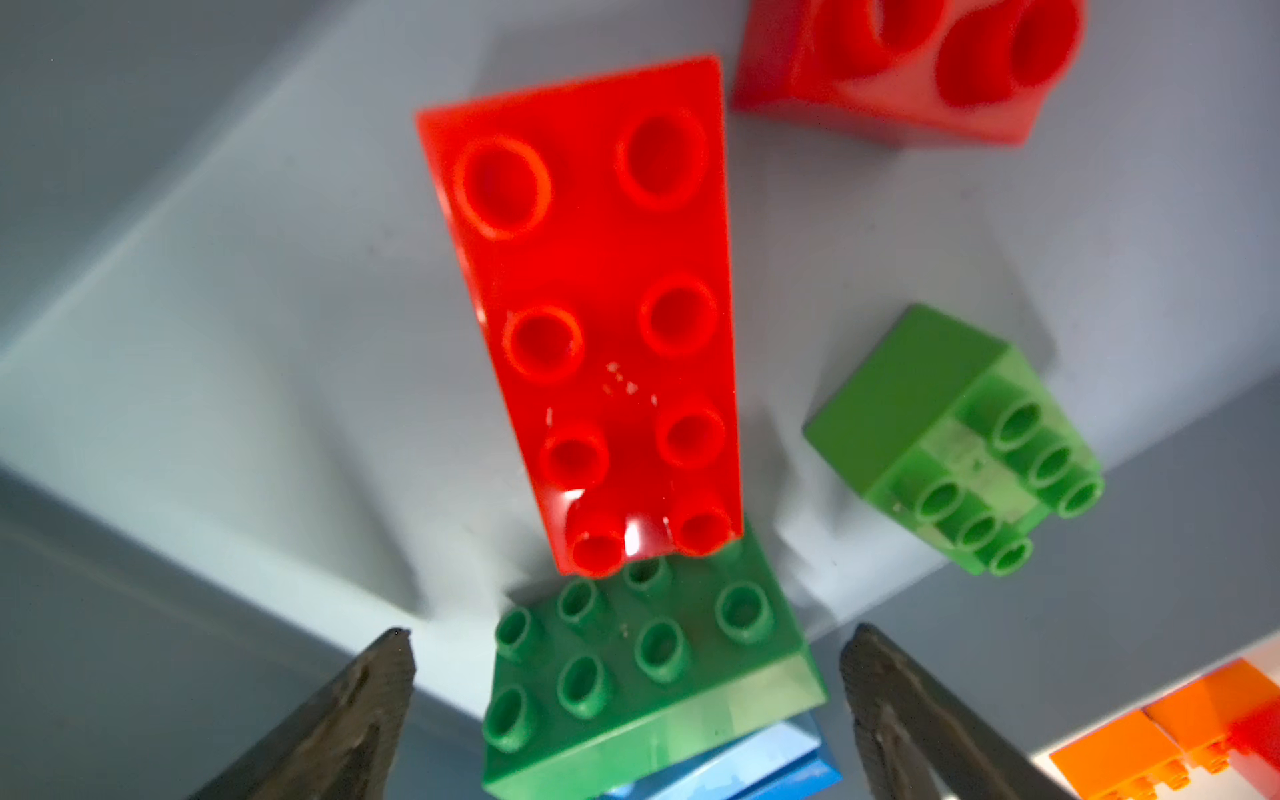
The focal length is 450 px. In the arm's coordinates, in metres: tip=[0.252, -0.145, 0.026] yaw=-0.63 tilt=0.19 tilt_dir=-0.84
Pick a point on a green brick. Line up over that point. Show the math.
Green brick: at (643, 693)
Spot straight below the gripper: (633, 647)
Error right in the image ≈ 0.001 m
Error up in the image ≈ 0.004 m
Image right, in the arm's axes = (cos(yaw), sin(yaw)) = (cos(-0.63), sin(-0.63)) = (0.808, -0.589)
Image up, in the arm's axes = (-sin(yaw), cos(yaw)) = (0.589, 0.808)
Move = error right * image right + error up * image up = 0.001 * (0.808, -0.589) + 0.004 * (0.589, 0.808) = (0.003, 0.003) m
New position = tip + move = (0.252, -0.145) + (0.003, 0.003) = (0.255, -0.142) m
Length of the move = sqrt(0.003^2 + 0.003^2) = 0.004 m
Lined up before the move (within 0.02 m)? 0.004 < 0.02, so yes
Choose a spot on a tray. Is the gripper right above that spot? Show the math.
Tray: at (209, 346)
Spot straight below the gripper: (633, 647)
Error right in the image ≈ -0.062 m
Error up in the image ≈ 0.063 m
Image right, in the arm's axes = (cos(yaw), sin(yaw)) = (cos(-0.63), sin(-0.63)) = (0.808, -0.589)
Image up, in the arm's axes = (-sin(yaw), cos(yaw)) = (0.589, 0.808)
Move = error right * image right + error up * image up = -0.062 * (0.808, -0.589) + 0.063 * (0.589, 0.808) = (-0.013, 0.087) m
New position = tip + move = (0.252, -0.145) + (-0.013, 0.087) = (0.239, -0.058) m
Length of the move = sqrt((-0.013)^2 + 0.087^2) = 0.088 m
Lined up (within 0.02 m)? 0.088 >= 0.02, so no
